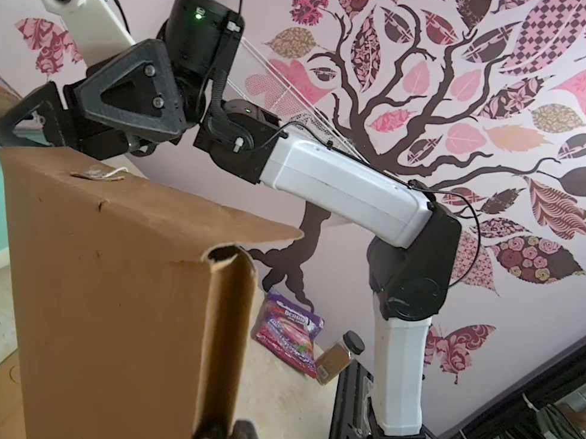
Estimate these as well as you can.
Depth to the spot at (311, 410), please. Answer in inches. 27.9 inches
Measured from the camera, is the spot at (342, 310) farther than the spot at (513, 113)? yes
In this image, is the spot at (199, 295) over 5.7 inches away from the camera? no
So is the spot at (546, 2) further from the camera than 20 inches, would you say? yes
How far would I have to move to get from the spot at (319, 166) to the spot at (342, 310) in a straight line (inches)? 23.6 inches
